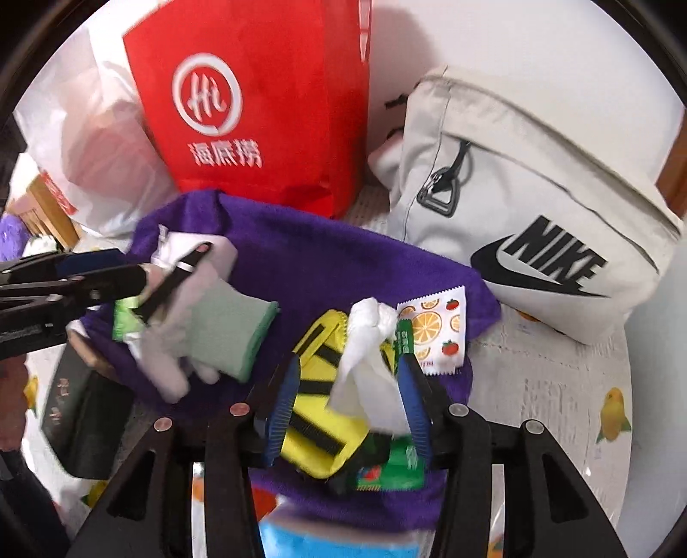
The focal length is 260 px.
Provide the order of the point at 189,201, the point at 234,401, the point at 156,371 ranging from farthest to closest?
the point at 189,201, the point at 234,401, the point at 156,371

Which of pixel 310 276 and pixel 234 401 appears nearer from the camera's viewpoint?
pixel 234 401

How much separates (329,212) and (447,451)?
22.5 centimetres

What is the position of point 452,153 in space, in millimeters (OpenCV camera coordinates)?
(81, -108, 175)

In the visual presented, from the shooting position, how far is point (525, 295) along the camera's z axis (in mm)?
194

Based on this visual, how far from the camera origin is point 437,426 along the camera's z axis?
0.230 feet

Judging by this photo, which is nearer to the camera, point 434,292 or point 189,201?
point 434,292

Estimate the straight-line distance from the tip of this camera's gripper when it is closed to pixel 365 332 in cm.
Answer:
2.9

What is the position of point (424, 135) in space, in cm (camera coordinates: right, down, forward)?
(6.3, -13.1, 18.7)

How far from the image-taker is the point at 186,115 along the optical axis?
17.5cm

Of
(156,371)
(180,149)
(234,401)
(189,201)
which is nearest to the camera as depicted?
(156,371)

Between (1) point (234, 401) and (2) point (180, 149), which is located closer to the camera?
(1) point (234, 401)

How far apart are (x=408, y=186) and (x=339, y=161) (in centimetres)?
6.5

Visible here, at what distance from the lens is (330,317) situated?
0.608ft

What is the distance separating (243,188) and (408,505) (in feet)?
0.998

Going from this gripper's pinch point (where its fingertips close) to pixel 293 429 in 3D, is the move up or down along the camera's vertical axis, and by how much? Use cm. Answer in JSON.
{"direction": "down", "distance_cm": 4.7}

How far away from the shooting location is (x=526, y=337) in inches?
8.18

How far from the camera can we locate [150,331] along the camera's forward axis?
15.2cm

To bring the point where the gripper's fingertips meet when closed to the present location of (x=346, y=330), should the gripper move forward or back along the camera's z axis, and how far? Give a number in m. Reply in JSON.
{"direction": "forward", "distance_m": 0.032}

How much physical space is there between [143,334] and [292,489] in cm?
15.1

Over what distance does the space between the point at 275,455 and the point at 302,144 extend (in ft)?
0.682

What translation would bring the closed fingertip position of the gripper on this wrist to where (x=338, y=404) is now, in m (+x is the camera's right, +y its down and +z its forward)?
(-0.006, 0.019, -0.007)

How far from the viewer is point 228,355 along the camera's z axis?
179 millimetres

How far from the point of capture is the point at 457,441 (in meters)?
0.065

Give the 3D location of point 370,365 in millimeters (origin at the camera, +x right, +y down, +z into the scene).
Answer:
(11, 39, 138)

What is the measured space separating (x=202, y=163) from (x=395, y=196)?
210 millimetres

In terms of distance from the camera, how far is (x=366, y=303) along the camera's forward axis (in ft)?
0.541
